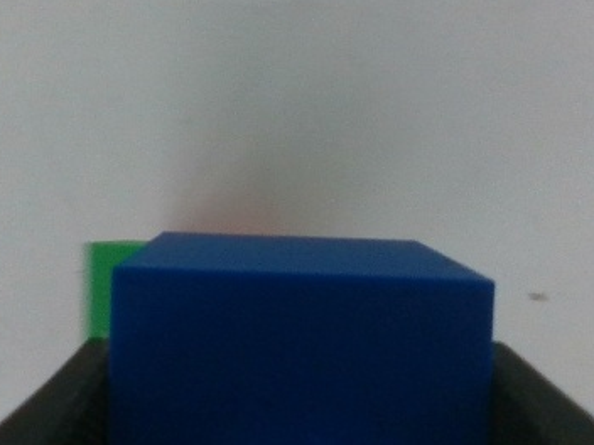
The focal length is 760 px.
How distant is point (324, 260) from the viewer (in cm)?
13.6

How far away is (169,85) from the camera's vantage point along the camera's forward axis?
1.003ft

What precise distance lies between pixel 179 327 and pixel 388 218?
0.201 meters

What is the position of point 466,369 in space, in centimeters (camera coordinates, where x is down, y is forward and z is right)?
(2.1, 11.2, 2.4)

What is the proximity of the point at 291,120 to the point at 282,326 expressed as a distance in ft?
0.661

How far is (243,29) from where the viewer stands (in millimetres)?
310

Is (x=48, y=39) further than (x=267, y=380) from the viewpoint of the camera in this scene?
Yes

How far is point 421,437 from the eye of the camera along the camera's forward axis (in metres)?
0.113

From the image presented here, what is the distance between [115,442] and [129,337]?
0.015 m

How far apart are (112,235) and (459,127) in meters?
0.145

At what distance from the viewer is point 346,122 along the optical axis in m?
0.307

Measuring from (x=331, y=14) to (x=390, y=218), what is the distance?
0.284 feet

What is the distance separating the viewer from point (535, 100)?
312 mm

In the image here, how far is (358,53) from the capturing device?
310 mm

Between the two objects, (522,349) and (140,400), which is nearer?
(140,400)

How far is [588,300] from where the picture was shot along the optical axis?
12.07 inches

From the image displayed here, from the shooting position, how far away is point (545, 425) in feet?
0.305

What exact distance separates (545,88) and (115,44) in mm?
174

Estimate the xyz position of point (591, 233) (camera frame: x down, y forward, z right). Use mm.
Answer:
(4, 309, 114)

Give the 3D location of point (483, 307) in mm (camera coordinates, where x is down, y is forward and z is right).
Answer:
(12, 114, 27)
